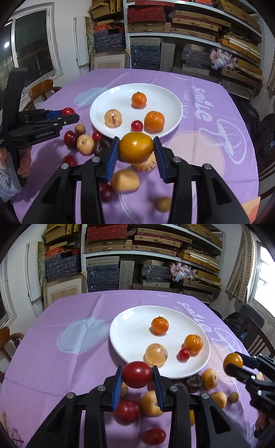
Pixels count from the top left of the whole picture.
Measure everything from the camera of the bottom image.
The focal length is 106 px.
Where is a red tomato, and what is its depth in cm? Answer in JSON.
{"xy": [137, 374], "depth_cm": 10.0}
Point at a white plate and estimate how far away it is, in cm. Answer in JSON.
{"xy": [123, 327], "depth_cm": 28.3}
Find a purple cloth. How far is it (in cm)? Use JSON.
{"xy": [60, 375], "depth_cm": 17.7}
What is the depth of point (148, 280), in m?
1.132
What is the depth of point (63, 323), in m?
0.310
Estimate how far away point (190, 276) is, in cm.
104.4
